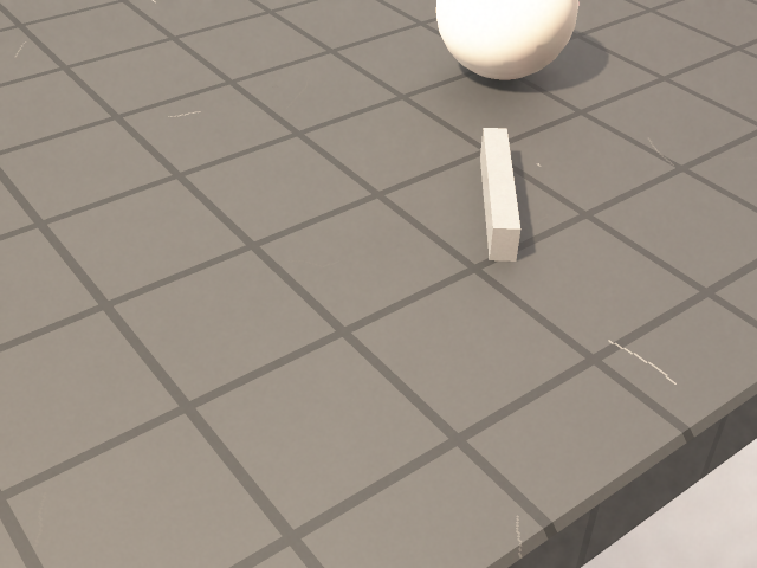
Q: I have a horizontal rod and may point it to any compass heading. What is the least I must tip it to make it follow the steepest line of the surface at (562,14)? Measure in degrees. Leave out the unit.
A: 77
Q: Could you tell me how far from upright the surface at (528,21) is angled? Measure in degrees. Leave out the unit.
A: 13
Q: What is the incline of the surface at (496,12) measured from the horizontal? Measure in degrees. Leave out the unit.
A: 73
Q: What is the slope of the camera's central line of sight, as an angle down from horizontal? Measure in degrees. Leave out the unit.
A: 39
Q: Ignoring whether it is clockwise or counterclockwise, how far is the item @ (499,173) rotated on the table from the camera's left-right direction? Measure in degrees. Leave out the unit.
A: 88
